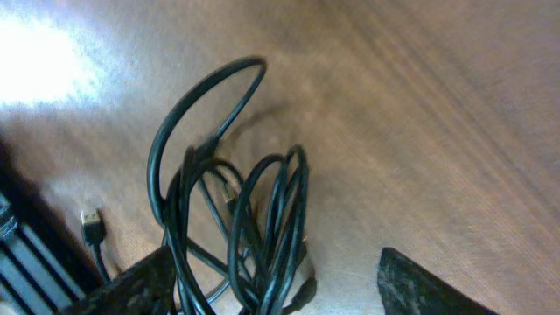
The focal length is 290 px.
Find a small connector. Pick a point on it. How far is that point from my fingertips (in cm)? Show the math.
Where the fingertips would meet: at (276, 261), depth ≈ 9.5 cm
Small connector: at (94, 232), depth ≈ 26.2 cm
Forward = object depth - fingertip depth = 26.2 - 9.5 = 16.7 cm
Right of the fingertips ≈ -17.0 cm
Down from the fingertips ≈ 3.5 cm
Distance = √(forward² + right² + down²) = √(16.7² + (-17.0)² + 3.5²) = 24.1 cm
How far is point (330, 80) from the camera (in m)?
0.249
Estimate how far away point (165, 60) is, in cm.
26.3
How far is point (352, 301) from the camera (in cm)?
24.3
